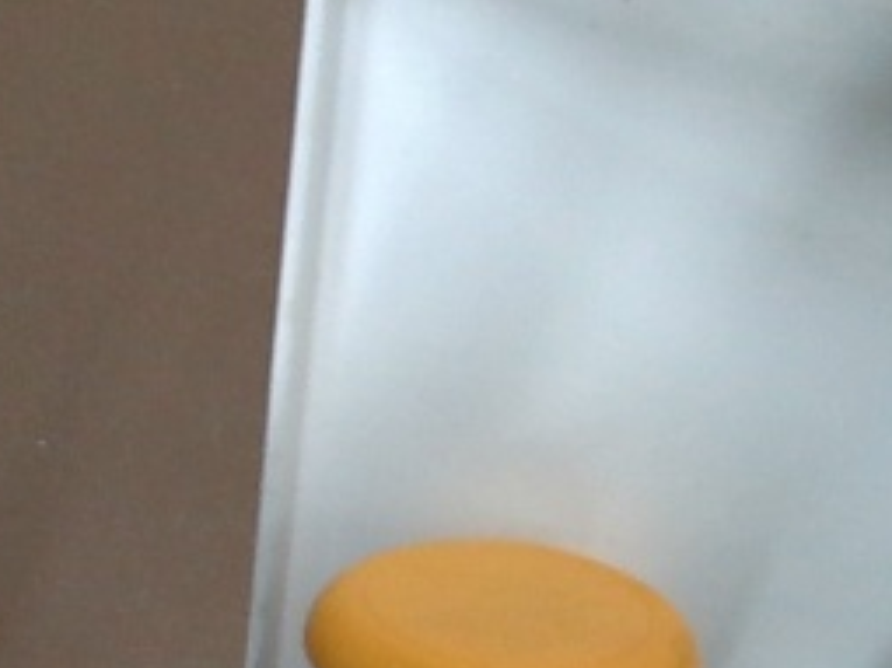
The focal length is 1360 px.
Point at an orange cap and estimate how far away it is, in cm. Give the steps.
Location: (480, 645)
Endpoints: (309, 648), (694, 648)
Size in pixels = 694 − 309 = 385 px
Actual size ≈ 3.7 cm
Distance = focal length × actual size ÷ size in pixels = 1360 × 3.7 ÷ 385 = 13.1 cm
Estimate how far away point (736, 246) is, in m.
0.14
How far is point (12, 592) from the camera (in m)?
0.39
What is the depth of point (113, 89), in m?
0.35
